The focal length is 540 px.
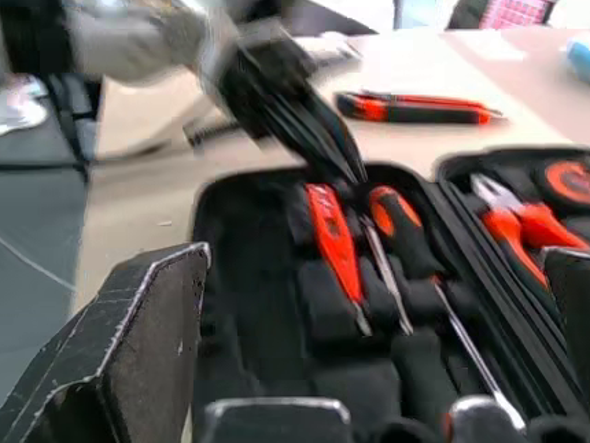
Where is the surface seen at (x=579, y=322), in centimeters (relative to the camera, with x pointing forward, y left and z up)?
(8.5, -4.7, -1.7)

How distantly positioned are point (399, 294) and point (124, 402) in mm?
216

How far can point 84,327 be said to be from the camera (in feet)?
0.218

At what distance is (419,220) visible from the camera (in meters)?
0.315

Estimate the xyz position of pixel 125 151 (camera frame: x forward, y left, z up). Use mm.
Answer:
(435, 130, 55)

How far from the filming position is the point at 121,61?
324mm

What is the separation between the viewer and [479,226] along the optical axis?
297 millimetres

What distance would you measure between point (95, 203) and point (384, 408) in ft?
0.837

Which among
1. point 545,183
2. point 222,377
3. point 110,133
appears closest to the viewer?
point 222,377

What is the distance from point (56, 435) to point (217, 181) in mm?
284

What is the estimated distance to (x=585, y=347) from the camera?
84mm

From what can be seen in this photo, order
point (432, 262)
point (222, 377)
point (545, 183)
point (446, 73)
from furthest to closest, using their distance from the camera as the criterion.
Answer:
1. point (446, 73)
2. point (545, 183)
3. point (432, 262)
4. point (222, 377)

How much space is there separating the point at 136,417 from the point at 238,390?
0.156 meters

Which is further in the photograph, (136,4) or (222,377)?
(136,4)

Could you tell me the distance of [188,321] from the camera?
0.298 feet

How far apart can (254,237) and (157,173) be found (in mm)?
124

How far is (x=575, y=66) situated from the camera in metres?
0.587

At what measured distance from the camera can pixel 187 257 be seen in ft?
0.302

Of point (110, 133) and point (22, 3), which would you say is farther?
point (110, 133)

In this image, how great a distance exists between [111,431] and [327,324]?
19.1 cm

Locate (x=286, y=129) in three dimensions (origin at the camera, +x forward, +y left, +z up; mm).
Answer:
(300, 4, 51)

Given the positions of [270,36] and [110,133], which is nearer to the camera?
[270,36]

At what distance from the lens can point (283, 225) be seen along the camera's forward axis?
1.076 ft
